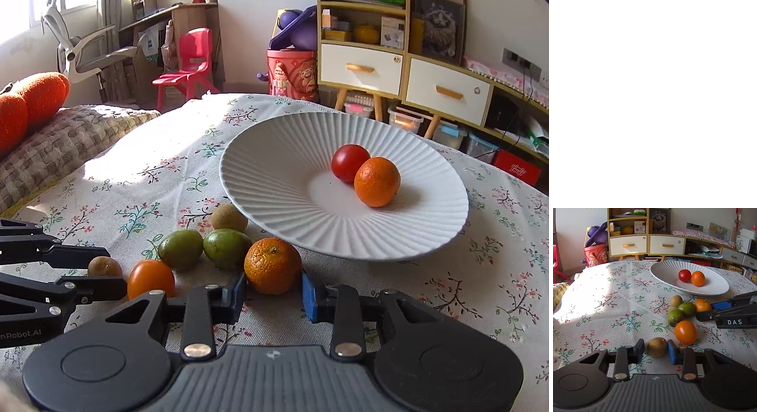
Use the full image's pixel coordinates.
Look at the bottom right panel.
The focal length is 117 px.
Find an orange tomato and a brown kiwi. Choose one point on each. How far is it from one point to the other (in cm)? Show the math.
Orange tomato: pixel (685, 332), depth ≈ 15.7 cm
Brown kiwi: pixel (657, 346), depth ≈ 13.8 cm
Gap in the image plane ≈ 4.2 cm
Depth gap = 15.7 - 13.8 = 1.9 cm
Total distance = √(gap in the image plane² + depth gap²) = √(4.2² + 1.9²) = 4.6 cm
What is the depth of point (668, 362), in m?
0.146
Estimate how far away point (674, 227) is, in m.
1.120
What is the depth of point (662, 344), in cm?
14.0
